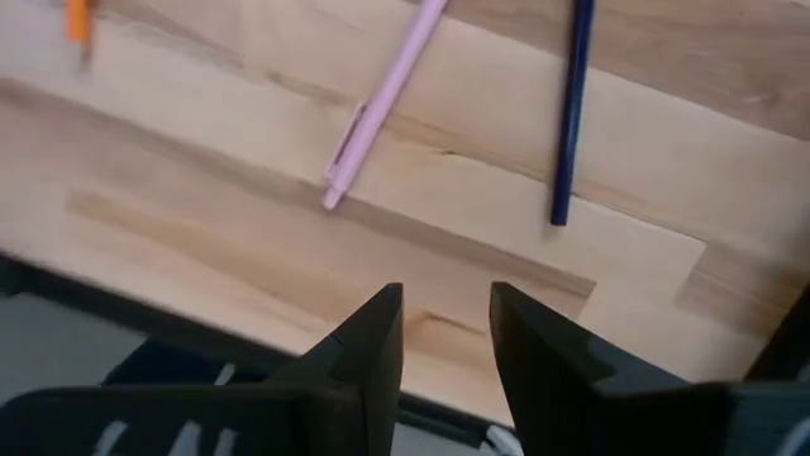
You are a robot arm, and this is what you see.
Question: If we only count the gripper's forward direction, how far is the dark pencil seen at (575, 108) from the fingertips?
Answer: About 8.6 cm.

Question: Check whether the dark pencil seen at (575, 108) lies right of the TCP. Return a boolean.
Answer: True

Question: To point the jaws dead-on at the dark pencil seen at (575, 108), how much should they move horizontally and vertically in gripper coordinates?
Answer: 5.8 cm to the right / 4.2 cm up.

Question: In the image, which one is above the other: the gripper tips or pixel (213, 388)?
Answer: The gripper tips.

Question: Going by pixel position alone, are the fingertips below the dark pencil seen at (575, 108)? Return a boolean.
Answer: True.

